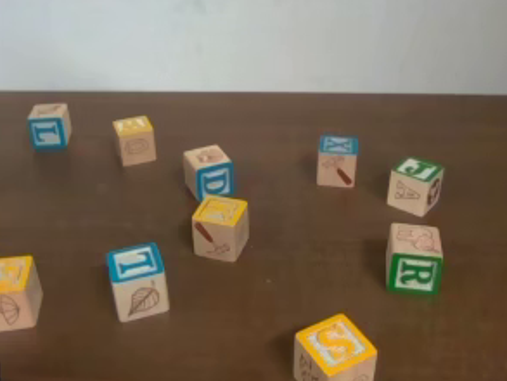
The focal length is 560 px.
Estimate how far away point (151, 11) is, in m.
0.582
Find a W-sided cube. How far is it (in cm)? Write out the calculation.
Location: (135, 267)
Opposite edges: (131, 248), (146, 316)
Size in pixels = √((146 − 131)² + (316 − 248)²) = 70 px
Actual size ≈ 4.1 cm
Distance from the camera = focal length × actual size / size in pixels = 560 × 4.1 / 70 = 32.8 cm
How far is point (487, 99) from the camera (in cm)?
60.4
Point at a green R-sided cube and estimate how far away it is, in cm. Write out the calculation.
Location: (412, 265)
Opposite edges: (414, 226), (414, 293)
Size in pixels = 293 − 226 = 67 px
Actual size ≈ 4.1 cm
Distance from the camera = focal length × actual size / size in pixels = 560 × 4.1 / 67 = 34.3 cm
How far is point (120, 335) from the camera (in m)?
0.319
